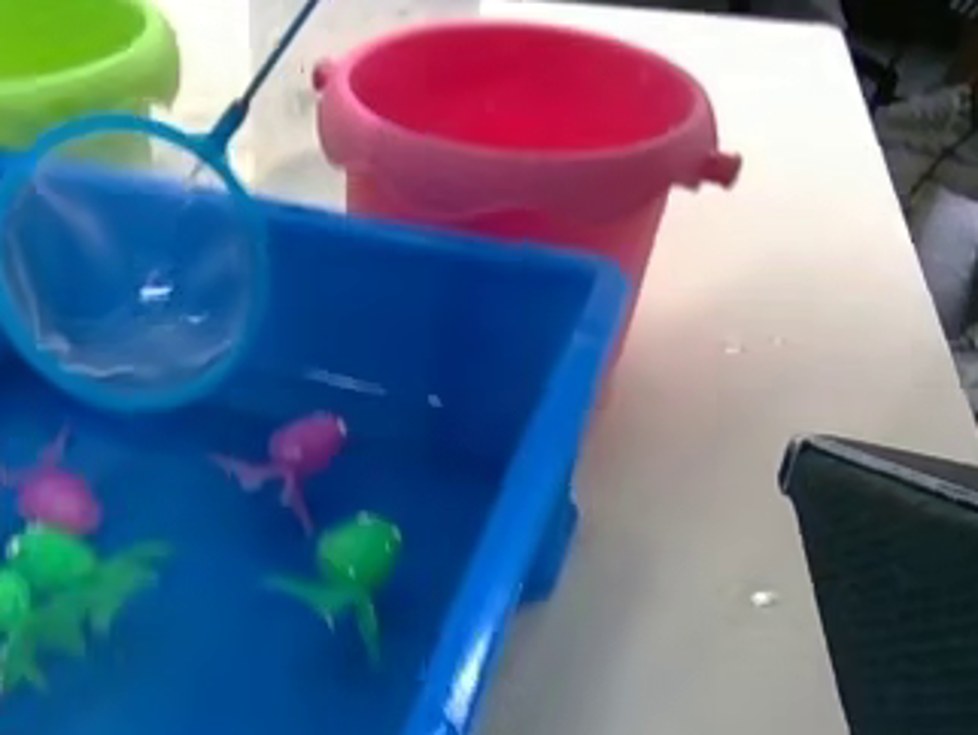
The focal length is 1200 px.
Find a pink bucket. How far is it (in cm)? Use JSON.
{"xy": [587, 107], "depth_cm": 37.7}
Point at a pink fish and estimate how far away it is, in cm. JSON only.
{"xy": [305, 444], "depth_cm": 31.7}
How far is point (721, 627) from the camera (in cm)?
30.0
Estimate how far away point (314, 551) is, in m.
0.299
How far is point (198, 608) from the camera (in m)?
0.287
